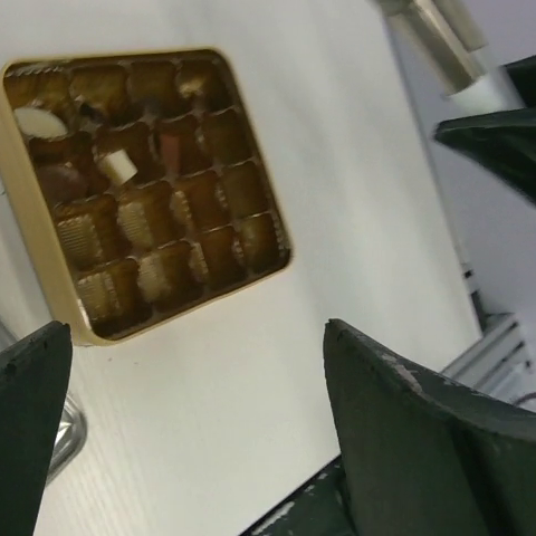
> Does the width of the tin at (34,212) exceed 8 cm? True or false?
true
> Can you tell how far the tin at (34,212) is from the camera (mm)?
292 mm
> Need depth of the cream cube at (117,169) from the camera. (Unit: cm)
32.7 cm
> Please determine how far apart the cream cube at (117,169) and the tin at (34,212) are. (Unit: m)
0.066 m
